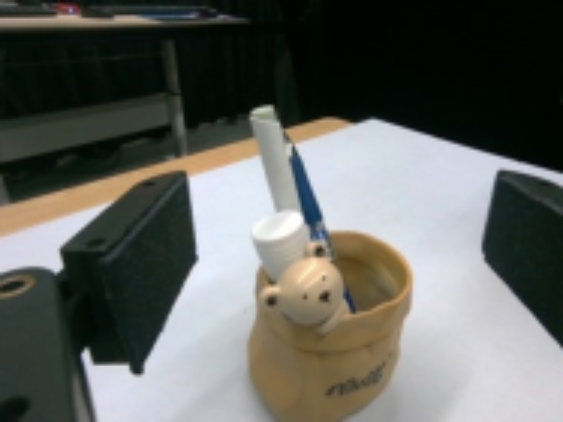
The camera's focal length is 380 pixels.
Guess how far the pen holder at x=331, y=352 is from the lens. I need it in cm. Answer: About 17.0 centimeters
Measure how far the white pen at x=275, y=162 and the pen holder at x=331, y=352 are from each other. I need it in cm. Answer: About 9.0 centimeters
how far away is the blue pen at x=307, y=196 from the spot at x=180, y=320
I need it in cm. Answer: About 13.4 centimeters
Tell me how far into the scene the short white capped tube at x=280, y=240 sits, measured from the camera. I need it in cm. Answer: About 17.0 centimeters
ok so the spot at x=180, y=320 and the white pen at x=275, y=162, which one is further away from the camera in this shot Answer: The spot at x=180, y=320
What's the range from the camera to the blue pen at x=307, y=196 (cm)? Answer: About 20.4 centimeters
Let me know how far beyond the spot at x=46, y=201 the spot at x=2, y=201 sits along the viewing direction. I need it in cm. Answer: About 105.2 centimeters
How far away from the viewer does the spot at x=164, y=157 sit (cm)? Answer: About 209.1 centimeters
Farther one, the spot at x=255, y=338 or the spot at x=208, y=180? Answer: The spot at x=208, y=180
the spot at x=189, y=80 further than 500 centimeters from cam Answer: No
